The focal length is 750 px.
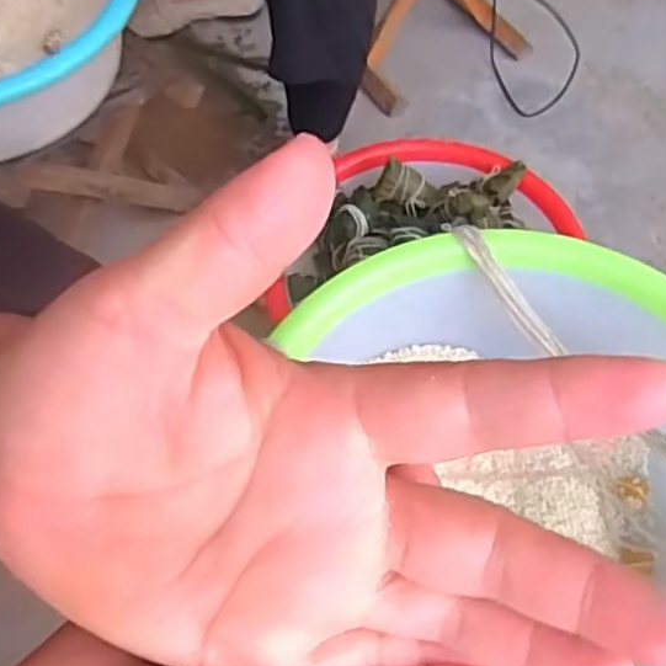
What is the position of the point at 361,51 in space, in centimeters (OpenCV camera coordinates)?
(3.1, -27.6, 75.6)

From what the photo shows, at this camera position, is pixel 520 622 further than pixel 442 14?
No

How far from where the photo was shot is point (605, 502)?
530 mm

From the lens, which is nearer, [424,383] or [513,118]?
[424,383]

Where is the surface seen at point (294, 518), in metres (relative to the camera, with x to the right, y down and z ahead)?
(-0.008, 0.042, 0.171)

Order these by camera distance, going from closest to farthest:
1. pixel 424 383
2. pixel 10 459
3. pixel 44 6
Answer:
pixel 424 383
pixel 10 459
pixel 44 6

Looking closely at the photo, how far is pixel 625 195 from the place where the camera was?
3.302 feet

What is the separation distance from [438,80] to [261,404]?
1.075 m

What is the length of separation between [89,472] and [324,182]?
86 mm

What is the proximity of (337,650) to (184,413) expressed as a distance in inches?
2.77

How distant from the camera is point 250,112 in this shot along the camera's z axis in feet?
3.852

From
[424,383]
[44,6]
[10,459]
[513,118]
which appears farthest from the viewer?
[513,118]

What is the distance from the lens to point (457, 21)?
47.08 inches

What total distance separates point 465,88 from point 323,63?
0.434 m

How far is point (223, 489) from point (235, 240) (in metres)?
0.058

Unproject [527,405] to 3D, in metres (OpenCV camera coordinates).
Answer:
(0.040, 0.015, 0.151)

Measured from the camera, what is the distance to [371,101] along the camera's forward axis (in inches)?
43.07

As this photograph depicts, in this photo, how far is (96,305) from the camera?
0.546ft

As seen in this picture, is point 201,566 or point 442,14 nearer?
point 201,566

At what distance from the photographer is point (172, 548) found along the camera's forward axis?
0.182 metres

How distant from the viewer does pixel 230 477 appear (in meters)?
0.176

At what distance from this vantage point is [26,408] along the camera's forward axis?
17.5 cm

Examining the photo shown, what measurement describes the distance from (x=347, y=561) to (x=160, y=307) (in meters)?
0.071
